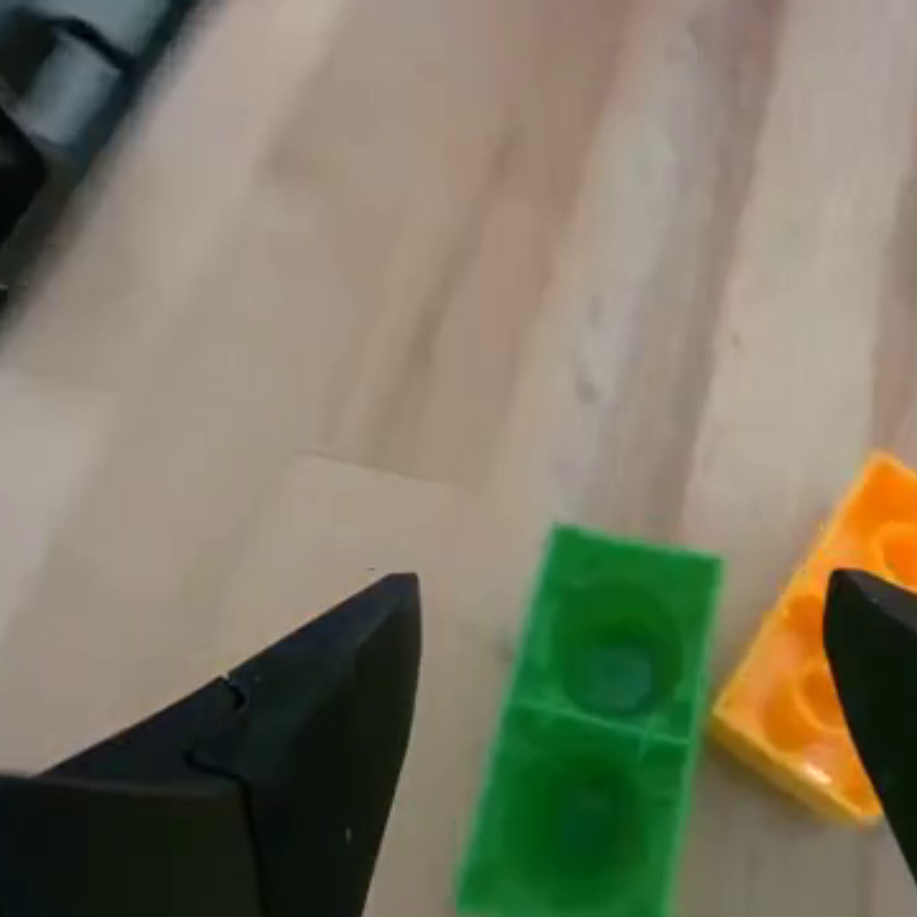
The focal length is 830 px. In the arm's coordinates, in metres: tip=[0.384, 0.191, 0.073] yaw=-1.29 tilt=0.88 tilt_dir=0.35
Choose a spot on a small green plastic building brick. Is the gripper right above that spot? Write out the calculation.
Small green plastic building brick: at (579, 816)
Where the gripper would land: (618, 671)
Gap right in the picture ~ -0.007 m
Gap up in the picture ~ -0.022 m
Picture right, in the arm's axes = (cos(yaw), sin(yaw)) = (cos(-1.29), sin(-1.29)) = (0.277, -0.961)
Picture up, in the arm's axes = (-sin(yaw), cos(yaw)) = (0.961, 0.277)
Move = gap right * picture right + gap up * picture up = -0.007 * (0.277, -0.961) + (-0.022) * (0.961, 0.277) = (-0.023, 0.001) m
Target = tip + move = (0.384, 0.191) + (-0.023, 0.001) = (0.361, 0.192) m
Length of the move = sqrt((-0.023)**2 + 0.001**2) = 0.023 m
Lined up (within 0.02 m)? 0.023 >= 0.02, so no
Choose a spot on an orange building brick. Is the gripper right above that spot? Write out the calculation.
Orange building brick: at (908, 533)
Where the gripper would land: (618, 671)
Gap right in the picture ~ 0.056 m
Gap up in the picture ~ 0.028 m
Picture right, in the arm's axes = (cos(yaw), sin(yaw)) = (cos(-1.29), sin(-1.29)) = (0.277, -0.961)
Picture up, in the arm's axes = (-sin(yaw), cos(yaw)) = (0.961, 0.277)
Move = gap right * picture right + gap up * picture up = 0.056 * (0.277, -0.961) + 0.028 * (0.961, 0.277) = (0.042, -0.046) m
Target = tip + move = (0.384, 0.191) + (0.042, -0.046) = (0.426, 0.145) m
Length of the move = sqrt(0.042**2 + (-0.046)**2) = 0.062 m
Lined up (within 0.02 m)? 0.062 >= 0.02, so no
